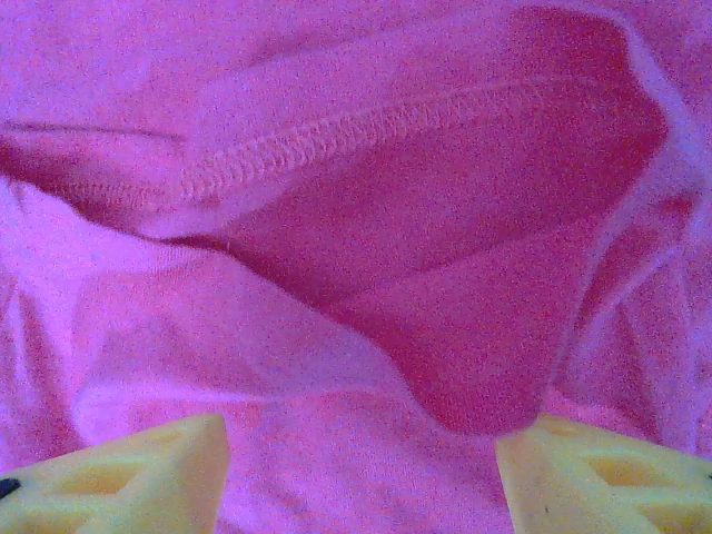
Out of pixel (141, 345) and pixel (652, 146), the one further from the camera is pixel (141, 345).
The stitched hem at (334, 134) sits 10 centimetres from the camera.
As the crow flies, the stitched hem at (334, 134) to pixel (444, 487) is 10 centimetres.
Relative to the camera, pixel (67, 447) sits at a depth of 13 centimetres.
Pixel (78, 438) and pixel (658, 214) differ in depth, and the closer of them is pixel (658, 214).
